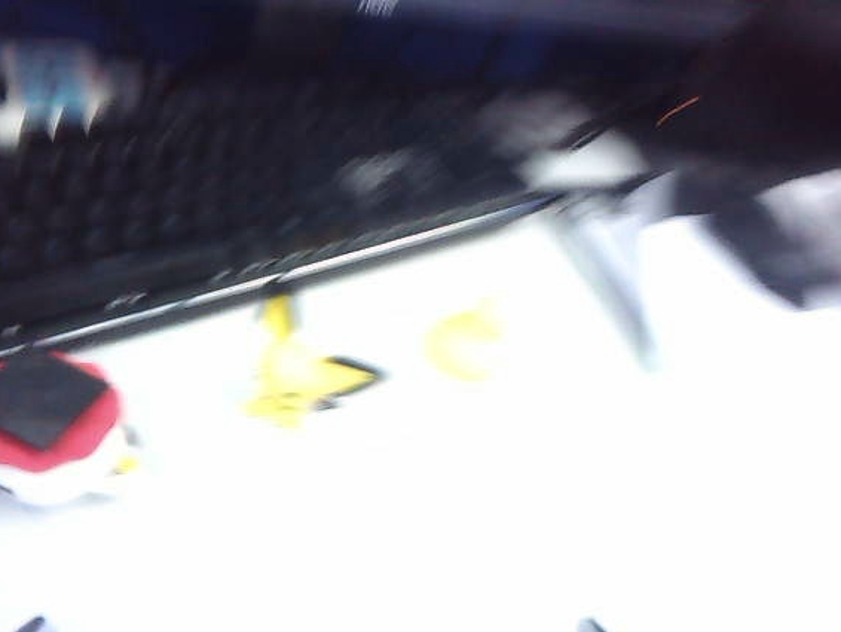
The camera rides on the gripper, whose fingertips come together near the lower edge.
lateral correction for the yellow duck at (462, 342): Right
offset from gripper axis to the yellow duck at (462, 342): 2.2 in right, 3.9 in down
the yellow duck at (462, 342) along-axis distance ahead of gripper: 11.0 in
